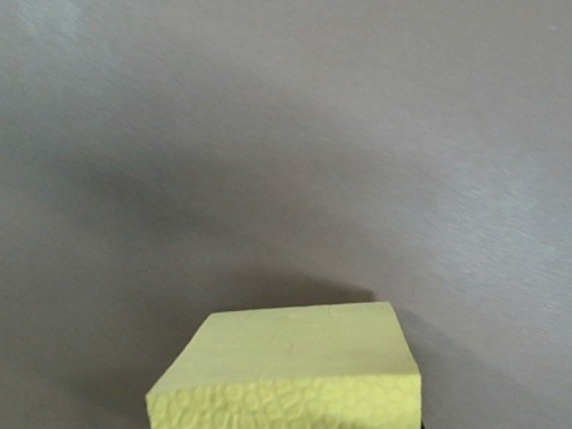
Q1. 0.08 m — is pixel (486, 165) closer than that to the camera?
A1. No

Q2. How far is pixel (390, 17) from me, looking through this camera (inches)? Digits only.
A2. 7.1

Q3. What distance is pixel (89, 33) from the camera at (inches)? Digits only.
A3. 7.6

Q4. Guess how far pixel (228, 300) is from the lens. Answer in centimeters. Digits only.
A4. 19.0

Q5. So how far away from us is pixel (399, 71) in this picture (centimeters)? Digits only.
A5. 18.0

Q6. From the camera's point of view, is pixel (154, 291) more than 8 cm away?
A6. Yes

